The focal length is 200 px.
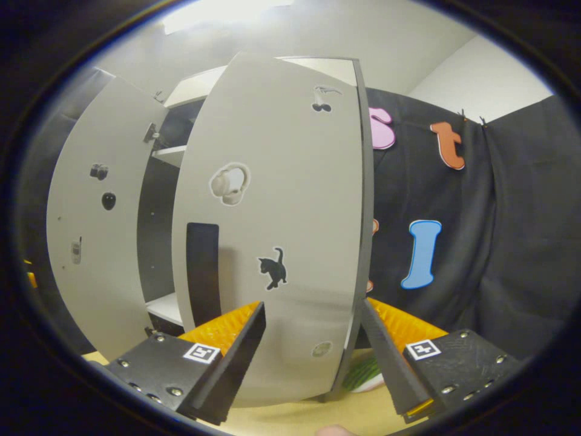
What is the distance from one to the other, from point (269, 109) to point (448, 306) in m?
1.034

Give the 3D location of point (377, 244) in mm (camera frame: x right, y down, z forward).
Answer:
(307, 109, 631)

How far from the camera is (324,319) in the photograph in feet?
0.847

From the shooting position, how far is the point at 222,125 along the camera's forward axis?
214 millimetres

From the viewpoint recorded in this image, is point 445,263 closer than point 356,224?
No

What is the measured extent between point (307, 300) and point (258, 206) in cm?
16.2

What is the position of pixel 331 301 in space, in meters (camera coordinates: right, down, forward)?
(0.060, 0.144, 0.262)

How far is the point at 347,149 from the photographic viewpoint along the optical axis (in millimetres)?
276

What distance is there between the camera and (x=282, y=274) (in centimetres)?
24.0

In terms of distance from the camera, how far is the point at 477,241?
0.565 meters

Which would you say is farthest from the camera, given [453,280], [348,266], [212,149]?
[453,280]

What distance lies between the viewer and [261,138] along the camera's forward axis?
232 millimetres

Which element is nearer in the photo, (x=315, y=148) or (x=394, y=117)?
(x=315, y=148)

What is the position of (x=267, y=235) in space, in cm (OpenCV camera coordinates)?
(-2.8, 2.4, 23.5)

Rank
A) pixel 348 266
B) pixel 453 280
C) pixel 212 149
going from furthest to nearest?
pixel 453 280 → pixel 348 266 → pixel 212 149

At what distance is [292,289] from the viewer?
24.4 cm

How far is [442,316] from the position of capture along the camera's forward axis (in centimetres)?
57.8

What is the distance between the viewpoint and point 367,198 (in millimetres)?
285

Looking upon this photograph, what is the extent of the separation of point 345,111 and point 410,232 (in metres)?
0.559

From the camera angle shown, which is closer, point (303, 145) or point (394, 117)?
point (303, 145)

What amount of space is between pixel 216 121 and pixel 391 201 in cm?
62.7

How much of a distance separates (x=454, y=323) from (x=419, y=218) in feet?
2.221

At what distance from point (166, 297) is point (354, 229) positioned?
568 millimetres
